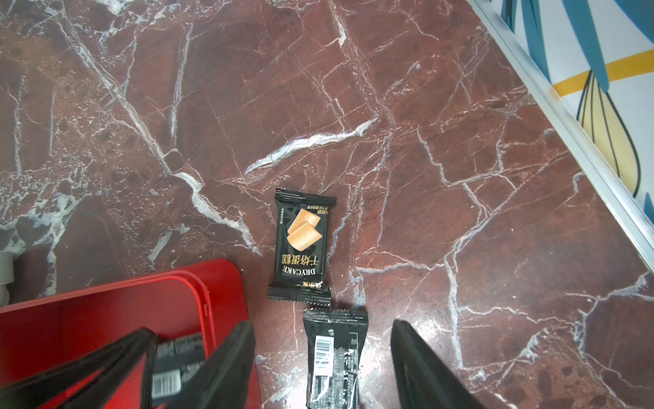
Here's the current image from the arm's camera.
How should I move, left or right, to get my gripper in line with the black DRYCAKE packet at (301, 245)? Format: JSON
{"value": "left"}
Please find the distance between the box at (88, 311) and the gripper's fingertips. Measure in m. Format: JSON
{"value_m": 0.262}
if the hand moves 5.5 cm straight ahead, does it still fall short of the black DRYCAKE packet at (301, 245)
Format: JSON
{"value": true}
